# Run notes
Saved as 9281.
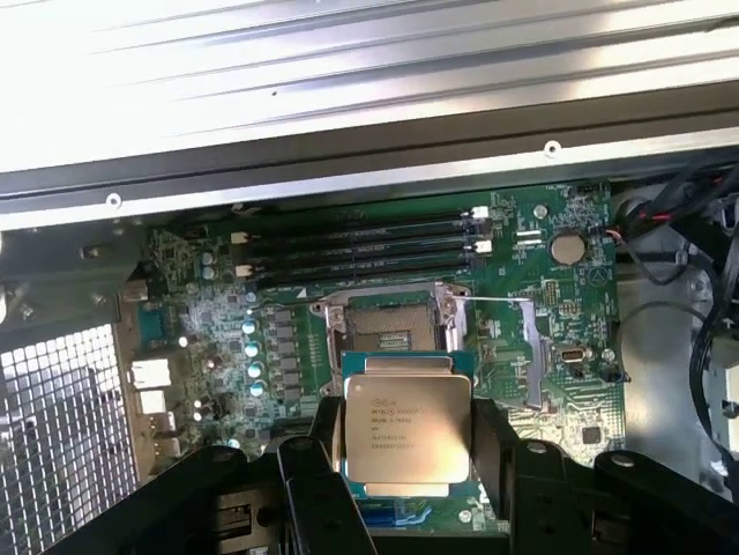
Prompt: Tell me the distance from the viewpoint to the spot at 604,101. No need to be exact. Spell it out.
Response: Thirteen centimetres

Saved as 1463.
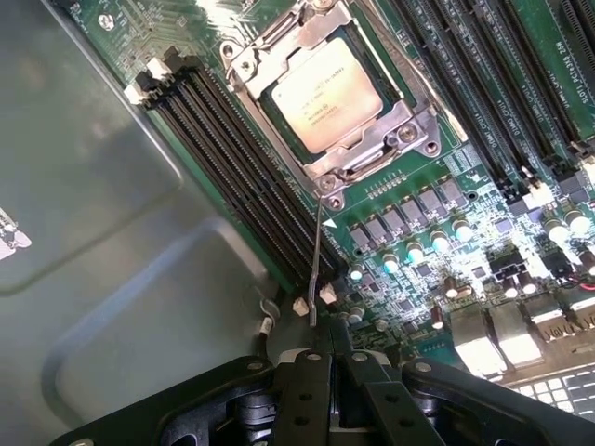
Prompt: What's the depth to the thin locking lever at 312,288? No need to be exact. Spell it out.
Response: Twenty-one centimetres

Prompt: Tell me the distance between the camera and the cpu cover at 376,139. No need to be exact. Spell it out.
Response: Seventeen centimetres

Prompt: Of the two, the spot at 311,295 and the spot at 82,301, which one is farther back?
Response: The spot at 311,295

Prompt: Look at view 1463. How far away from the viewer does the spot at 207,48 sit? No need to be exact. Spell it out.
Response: Eighteen centimetres

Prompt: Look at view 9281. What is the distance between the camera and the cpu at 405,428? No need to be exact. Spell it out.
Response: Fourteen centimetres

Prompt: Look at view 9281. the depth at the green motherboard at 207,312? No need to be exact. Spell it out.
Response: Thirty centimetres

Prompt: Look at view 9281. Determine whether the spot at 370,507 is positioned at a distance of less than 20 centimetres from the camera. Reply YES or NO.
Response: NO

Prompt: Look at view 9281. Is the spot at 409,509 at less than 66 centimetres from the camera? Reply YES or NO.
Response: YES

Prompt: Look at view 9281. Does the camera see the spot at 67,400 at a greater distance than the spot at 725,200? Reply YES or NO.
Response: NO

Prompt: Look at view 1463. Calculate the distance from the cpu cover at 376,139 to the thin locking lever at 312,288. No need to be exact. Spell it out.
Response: Nine centimetres

